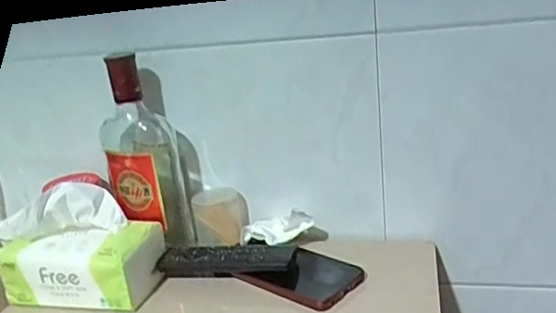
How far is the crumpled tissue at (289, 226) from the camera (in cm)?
66.5
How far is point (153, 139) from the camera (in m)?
0.627
